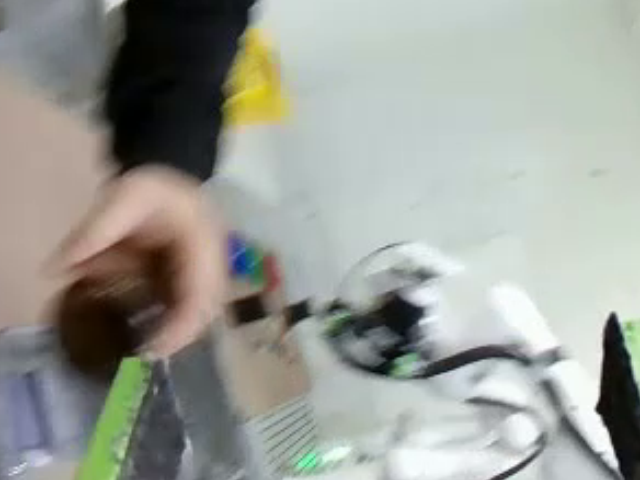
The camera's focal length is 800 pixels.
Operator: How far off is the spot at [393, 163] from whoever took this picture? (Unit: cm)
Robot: The distance between the lens and the spot at [393, 163] is 379cm.
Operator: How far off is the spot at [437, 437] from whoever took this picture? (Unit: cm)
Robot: The distance between the lens and the spot at [437, 437] is 251cm.
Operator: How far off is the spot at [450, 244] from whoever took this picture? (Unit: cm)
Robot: The distance between the lens and the spot at [450, 244] is 374cm.
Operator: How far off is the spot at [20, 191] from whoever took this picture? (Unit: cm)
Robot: The distance between the lens and the spot at [20, 191] is 82cm.
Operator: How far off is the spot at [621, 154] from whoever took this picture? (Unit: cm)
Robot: The distance between the lens and the spot at [621, 154] is 355cm.
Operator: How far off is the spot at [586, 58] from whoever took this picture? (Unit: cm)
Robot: The distance between the lens and the spot at [586, 58] is 357cm.
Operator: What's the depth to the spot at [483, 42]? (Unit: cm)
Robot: The camera is separated from the spot at [483, 42] by 368cm.
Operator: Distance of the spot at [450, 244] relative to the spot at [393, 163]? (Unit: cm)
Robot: The real-world distance between the spot at [393, 163] and the spot at [450, 244] is approximately 47cm.
